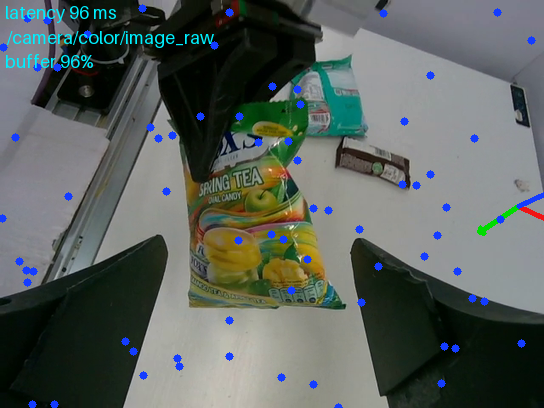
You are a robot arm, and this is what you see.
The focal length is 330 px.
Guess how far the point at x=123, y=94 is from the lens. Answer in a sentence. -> Along the camera's viewing axis, the point at x=123, y=94 is 49.1 cm out.
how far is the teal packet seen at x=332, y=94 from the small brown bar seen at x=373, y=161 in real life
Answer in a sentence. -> The vector from the small brown bar seen at x=373, y=161 to the teal packet seen at x=332, y=94 has a length of 13.1 cm.
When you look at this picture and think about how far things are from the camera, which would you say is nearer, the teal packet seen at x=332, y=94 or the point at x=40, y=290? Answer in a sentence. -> Of the teal packet seen at x=332, y=94 and the point at x=40, y=290, the lower depth value goes to the point at x=40, y=290.
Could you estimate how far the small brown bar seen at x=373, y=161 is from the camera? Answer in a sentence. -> The small brown bar seen at x=373, y=161 appears at a camera distance of 53.0 cm.
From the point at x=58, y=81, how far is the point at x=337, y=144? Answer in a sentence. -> The distance of the point at x=58, y=81 from the point at x=337, y=144 is about 42.8 cm.
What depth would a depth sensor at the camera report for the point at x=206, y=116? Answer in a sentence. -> Relative to the camera, the point at x=206, y=116 sits at a depth of 22.4 cm.
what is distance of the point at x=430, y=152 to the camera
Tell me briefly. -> The point at x=430, y=152 sits 59.2 cm from the camera.
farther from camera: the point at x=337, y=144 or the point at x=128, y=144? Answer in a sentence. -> Of the point at x=337, y=144 and the point at x=128, y=144, the one sitting further away is the point at x=337, y=144.
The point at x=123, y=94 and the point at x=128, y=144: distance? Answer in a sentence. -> The estimated distance from the point at x=128, y=144 to the point at x=123, y=94 is 8.8 cm.
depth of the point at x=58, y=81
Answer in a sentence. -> The camera sees the point at x=58, y=81 at a depth of 47.0 cm.
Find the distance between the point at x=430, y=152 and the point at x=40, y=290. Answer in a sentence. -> The straight-line distance between the point at x=430, y=152 and the point at x=40, y=290 is 62.3 cm.
